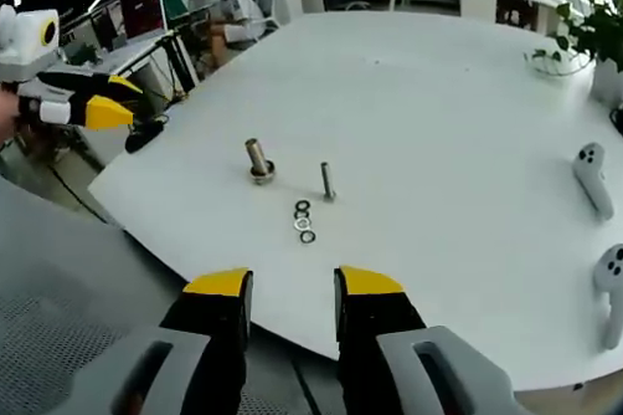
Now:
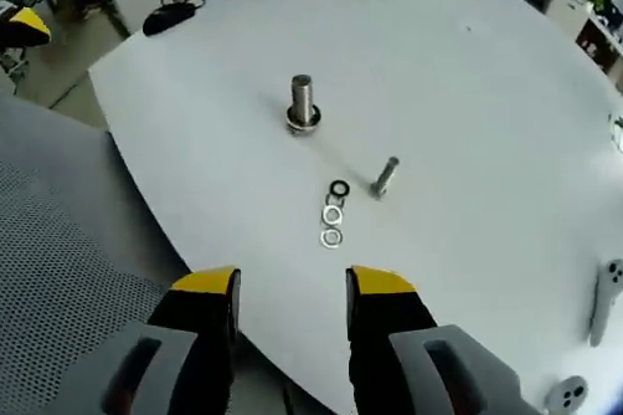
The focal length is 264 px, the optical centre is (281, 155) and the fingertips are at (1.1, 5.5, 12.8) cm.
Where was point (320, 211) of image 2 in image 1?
[292, 224]
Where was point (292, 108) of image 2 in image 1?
[253, 167]
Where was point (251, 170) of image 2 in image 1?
[235, 216]
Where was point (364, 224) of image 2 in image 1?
[329, 223]
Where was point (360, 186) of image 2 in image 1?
[317, 199]
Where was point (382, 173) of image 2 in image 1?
[324, 179]
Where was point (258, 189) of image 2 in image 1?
[244, 226]
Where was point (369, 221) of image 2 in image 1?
[332, 220]
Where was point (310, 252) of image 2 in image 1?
[293, 252]
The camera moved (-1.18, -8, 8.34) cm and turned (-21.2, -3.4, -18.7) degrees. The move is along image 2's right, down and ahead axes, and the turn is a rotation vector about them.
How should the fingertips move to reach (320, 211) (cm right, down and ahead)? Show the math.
Same point in image 1: (292, 224)
Lens distortion: small
With the camera's turn undone = (292, 224) rotated by (21.2, 3.4, 18.7) degrees = (301, 129)
Parallax in y = 129 - 211 = -82 px
Pixels from centre = 129 - 155 = -26 px
Depth = (focal length * move down - pixels from centre * move ahead) / parallax = (264 * (-8) - (-26) * 8.34) / (-82) = (-2112 - (-216.84)) / (-82) = -1895.16 / (-82) = 23.1 cm
Right of the camera = (x - centre x) * depth / focal length = (320 - 281) * 23.1 / 264 = 3.4 cm
Down from the camera = (y - centre y) * depth / focal length = (211 - 155) * 23.1 / 264 = 4.9 cm
Offset = (right, down, depth) - fingertips = (3.4, 4.9, 23.1) - (1.1, 5.5, 12.8) = (2.3, -0.6, 10.3) cm
Would the fingertips close on that exact spot? no
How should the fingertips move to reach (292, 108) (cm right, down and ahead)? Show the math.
Same point in image 1: (253, 167)
Lens distortion: small
With the camera's turn undone = (253, 167) rotated by (21.2, 3.4, 18.7) degrees = (282, 60)
Parallax in y = 60 - 108 = -48 px
Pixels from centre = 60 - 155 = -95 px
Depth = (focal length * move down - pixels from centre * move ahead) / parallax = (264 * (-8) - (-95) * 8.34) / (-48) = (-2112 - (-792.3)) / (-48) = -1319.7 / (-48) = 27.5 cm
Right of the camera = (x - centre x) * depth / focal length = (292 - 281) * 27.5 / 264 = 1.1 cm
Down from the camera = (y - centre y) * depth / focal length = (108 - 155) * 27.5 / 264 = -4.9 cm
Offset = (right, down, depth) - fingertips = (1.1, -4.9, 27.5) - (1.1, 5.5, 12.8) = (0.0, -10.4, 14.7) cm
Would the fingertips close on that exact spot? no
